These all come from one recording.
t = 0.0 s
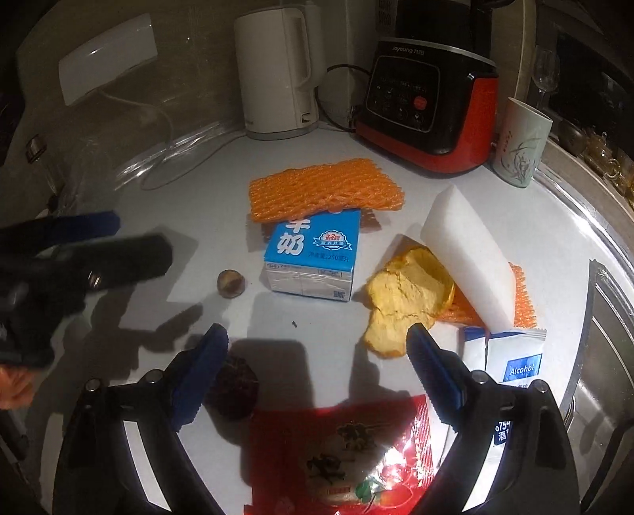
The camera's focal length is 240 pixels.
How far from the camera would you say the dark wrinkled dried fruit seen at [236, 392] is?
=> Around 13.4 centimeters.
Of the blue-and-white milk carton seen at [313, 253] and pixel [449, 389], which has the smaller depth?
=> Pretty sure it's pixel [449, 389].
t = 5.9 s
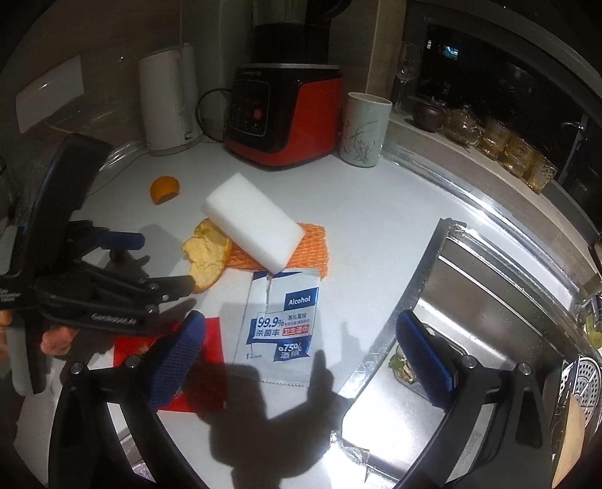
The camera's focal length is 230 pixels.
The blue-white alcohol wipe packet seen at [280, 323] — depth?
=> Around 20.5 centimeters.
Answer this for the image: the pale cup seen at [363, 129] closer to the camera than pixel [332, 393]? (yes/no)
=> No.
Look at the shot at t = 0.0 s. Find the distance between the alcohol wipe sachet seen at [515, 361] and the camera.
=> Around 12.4 centimeters.
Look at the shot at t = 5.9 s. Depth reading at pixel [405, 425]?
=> It's 28.3 centimeters away.
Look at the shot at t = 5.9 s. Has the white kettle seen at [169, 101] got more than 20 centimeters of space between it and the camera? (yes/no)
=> Yes.
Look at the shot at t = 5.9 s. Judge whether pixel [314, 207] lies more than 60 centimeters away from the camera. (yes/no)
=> No.
